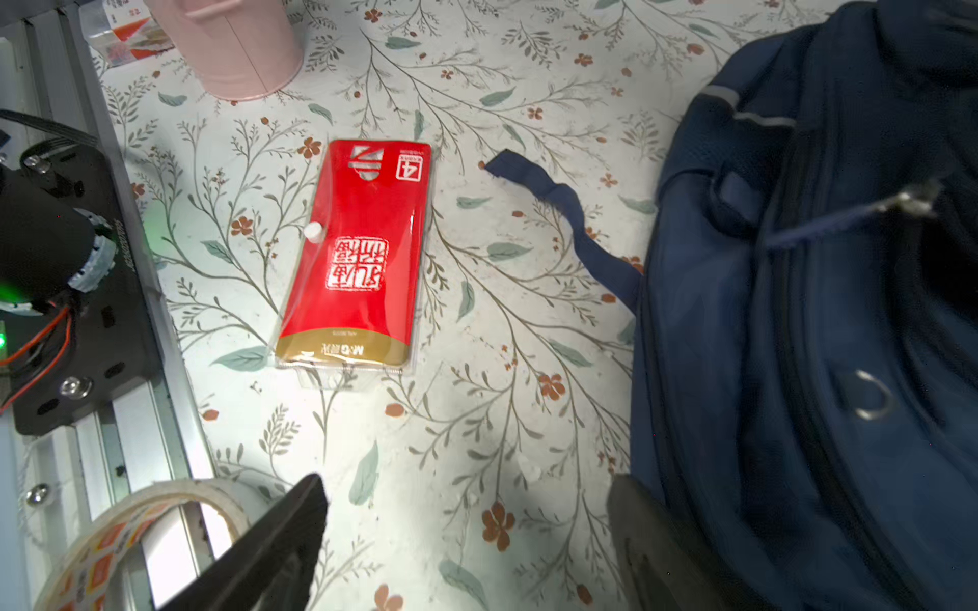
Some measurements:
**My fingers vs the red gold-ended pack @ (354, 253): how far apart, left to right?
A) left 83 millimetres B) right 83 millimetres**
A)

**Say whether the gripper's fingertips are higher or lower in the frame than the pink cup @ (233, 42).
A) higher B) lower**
B)

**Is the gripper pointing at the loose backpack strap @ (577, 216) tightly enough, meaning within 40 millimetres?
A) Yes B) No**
B)

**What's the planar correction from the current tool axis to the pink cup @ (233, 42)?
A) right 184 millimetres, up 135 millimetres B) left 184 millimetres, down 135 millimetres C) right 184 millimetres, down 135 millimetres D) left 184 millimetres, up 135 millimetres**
D)

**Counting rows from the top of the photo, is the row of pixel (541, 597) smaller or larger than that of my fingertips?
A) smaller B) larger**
B)

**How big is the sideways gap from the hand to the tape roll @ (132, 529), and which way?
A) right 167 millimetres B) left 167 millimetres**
B)

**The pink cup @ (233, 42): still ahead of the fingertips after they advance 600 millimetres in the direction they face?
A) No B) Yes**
A)

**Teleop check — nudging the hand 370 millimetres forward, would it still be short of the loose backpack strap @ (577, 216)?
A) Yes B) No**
B)

